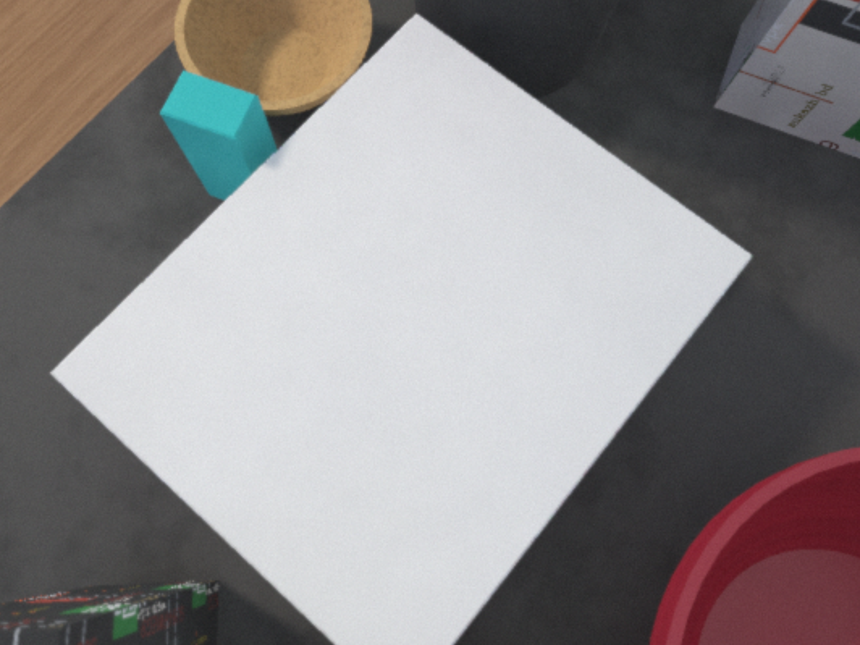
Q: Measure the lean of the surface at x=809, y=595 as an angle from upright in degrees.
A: 90
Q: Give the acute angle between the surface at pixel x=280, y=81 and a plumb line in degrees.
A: 90
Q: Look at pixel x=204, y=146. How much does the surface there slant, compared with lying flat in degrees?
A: 90
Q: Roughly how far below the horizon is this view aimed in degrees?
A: 74
